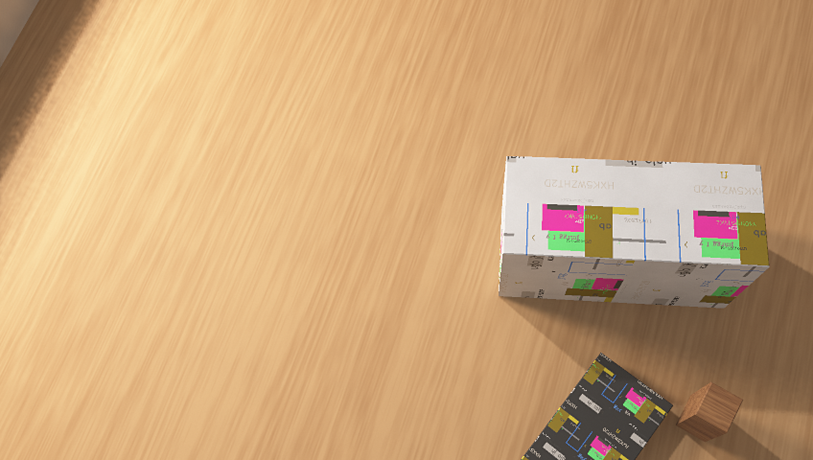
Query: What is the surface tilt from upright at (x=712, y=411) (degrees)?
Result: 90°
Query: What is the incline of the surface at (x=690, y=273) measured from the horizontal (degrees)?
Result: 90°
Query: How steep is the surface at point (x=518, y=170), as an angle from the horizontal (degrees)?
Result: 0°
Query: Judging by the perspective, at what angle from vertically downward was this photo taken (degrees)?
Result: 21°
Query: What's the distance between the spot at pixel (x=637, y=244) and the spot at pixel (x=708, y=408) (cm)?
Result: 14 centimeters
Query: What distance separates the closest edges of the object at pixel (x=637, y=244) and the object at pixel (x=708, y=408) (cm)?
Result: 8 centimeters
